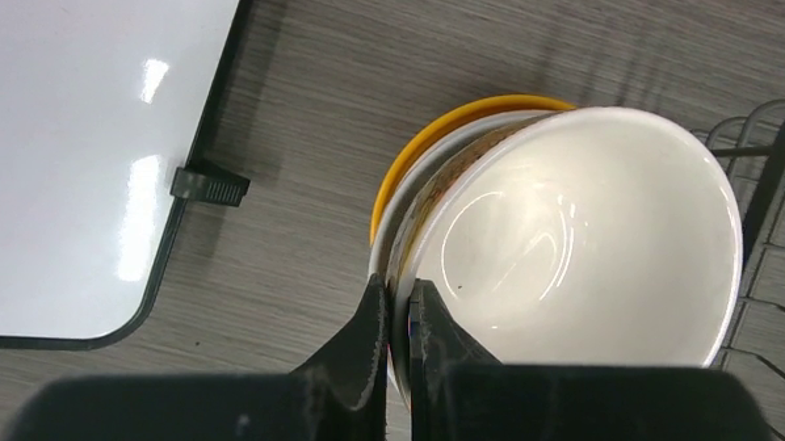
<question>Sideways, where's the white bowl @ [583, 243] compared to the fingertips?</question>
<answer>6.2 centimetres right</answer>
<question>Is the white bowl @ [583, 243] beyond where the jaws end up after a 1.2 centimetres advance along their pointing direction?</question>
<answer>yes</answer>
